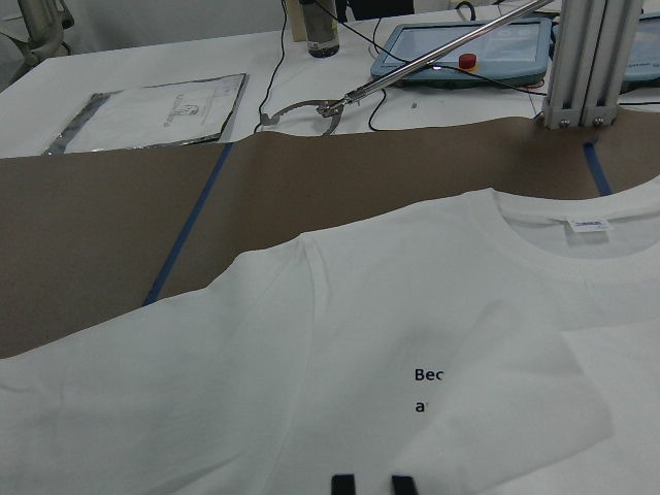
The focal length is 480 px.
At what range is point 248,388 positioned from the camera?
1.108ft

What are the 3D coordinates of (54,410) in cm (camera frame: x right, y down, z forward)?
(-20.4, 12.1, 35.0)

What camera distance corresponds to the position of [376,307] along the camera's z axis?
0.371m

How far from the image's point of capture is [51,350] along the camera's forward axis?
394mm

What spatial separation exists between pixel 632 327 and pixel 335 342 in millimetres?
205

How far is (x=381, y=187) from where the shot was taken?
19.07 inches

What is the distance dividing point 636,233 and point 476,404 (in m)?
0.219

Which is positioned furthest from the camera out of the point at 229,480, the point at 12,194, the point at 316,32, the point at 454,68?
the point at 316,32

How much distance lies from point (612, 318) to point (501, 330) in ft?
0.253

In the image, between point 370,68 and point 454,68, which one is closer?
point 454,68

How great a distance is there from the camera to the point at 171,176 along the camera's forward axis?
0.563 meters

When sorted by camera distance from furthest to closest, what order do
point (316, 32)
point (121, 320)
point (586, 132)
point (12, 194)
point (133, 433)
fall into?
point (316, 32) > point (12, 194) > point (586, 132) > point (121, 320) > point (133, 433)

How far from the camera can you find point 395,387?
1.047 feet

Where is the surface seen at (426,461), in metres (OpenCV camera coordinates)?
(0.052, 0.118, 0.261)

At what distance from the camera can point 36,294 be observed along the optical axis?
0.450 m

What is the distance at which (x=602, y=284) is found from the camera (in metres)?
0.355

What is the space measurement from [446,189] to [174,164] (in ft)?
1.074

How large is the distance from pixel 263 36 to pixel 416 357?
1.032m

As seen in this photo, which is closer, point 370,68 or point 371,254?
point 371,254

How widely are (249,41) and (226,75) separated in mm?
183

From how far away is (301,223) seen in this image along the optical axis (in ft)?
1.522

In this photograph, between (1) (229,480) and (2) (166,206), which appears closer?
(1) (229,480)

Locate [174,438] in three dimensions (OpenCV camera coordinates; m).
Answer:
(-0.105, 0.129, 0.319)
